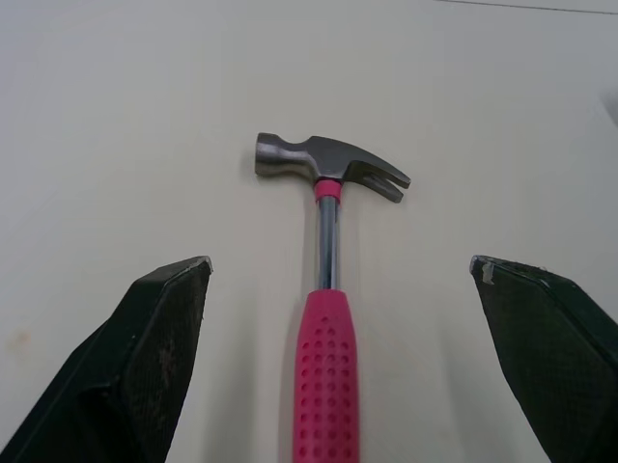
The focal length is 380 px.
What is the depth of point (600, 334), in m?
0.061
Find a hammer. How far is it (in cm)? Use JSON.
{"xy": [329, 163], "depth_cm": 17.9}
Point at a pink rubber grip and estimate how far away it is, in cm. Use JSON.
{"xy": [324, 375], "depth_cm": 12.8}
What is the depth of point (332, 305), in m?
0.143
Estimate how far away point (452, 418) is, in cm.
13.4
